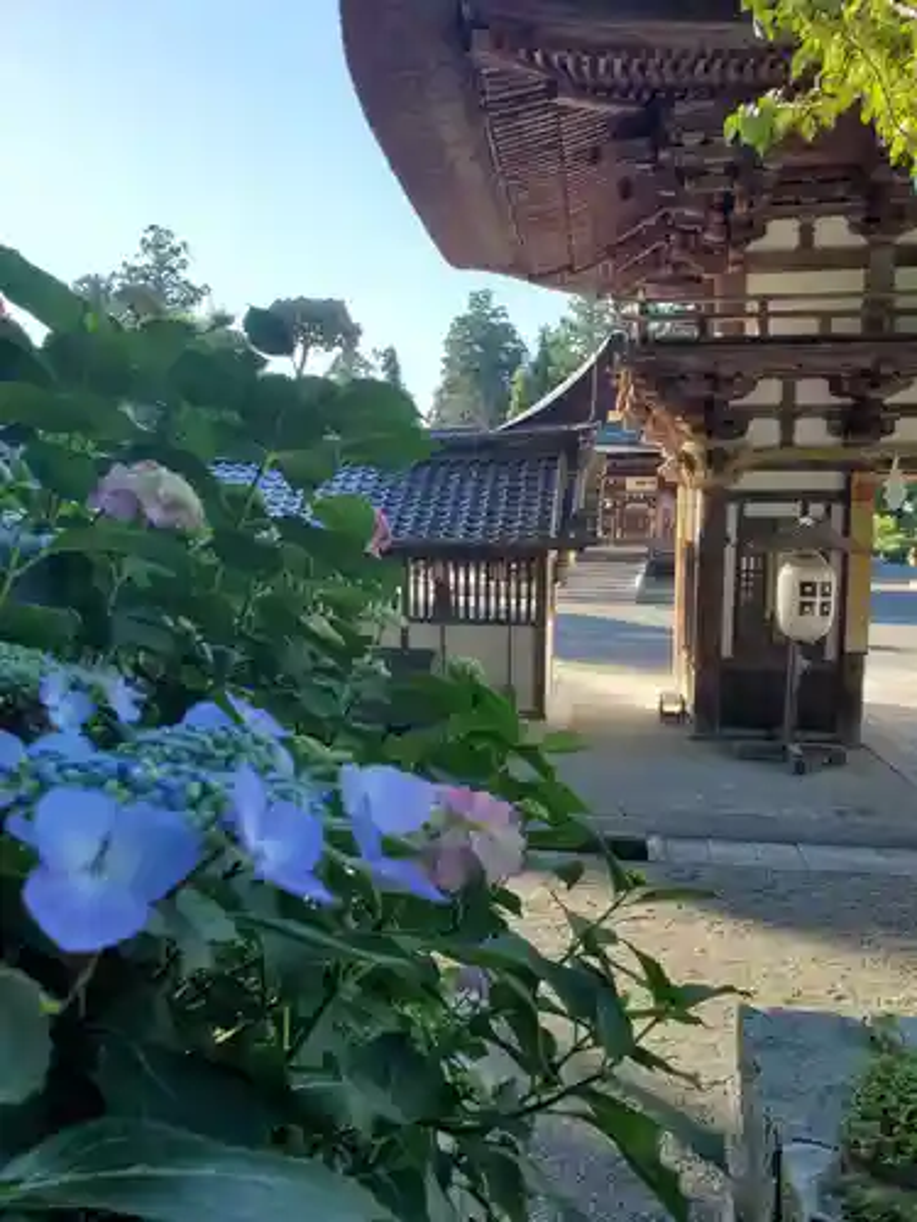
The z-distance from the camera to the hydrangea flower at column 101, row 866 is 0.443 metres.
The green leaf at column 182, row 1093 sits 0.450 metres from the camera.
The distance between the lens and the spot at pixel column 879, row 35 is 0.637 metres.
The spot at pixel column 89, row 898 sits 0.443 metres from the camera.
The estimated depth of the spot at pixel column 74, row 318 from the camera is 0.467 metres.
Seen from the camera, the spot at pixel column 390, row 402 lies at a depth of 0.473 metres.
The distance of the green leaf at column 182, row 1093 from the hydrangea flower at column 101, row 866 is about 0.066 metres.
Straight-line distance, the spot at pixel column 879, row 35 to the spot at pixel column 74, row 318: 0.348 metres.
